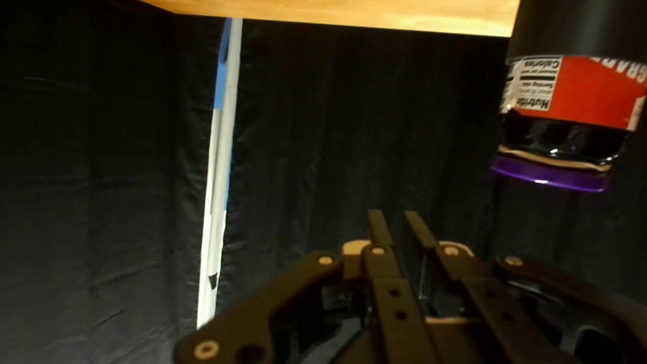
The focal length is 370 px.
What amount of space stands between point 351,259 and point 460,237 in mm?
736

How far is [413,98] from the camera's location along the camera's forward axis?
78.5 centimetres

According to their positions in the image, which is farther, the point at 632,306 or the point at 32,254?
the point at 32,254

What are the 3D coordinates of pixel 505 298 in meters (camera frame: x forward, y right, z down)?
(0.095, 0.046, 0.029)

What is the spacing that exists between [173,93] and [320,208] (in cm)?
43.5

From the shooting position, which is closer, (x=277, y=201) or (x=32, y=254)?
(x=32, y=254)

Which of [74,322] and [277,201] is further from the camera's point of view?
[277,201]

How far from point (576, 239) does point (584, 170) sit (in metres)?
0.615

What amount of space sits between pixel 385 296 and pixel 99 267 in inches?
33.80

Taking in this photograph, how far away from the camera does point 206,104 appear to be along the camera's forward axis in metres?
0.911

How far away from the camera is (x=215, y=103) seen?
36.95 inches

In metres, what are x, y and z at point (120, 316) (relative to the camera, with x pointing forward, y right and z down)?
(0.853, -0.473, 0.306)

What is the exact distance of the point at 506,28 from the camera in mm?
415

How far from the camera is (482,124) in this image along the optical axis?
2.446ft

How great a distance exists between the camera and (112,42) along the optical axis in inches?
27.87

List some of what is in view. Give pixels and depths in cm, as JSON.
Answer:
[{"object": "tan elastic", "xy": [555, 162], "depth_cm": 21.3}]

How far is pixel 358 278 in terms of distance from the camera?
0.120 m

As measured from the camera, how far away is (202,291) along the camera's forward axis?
1.073 meters
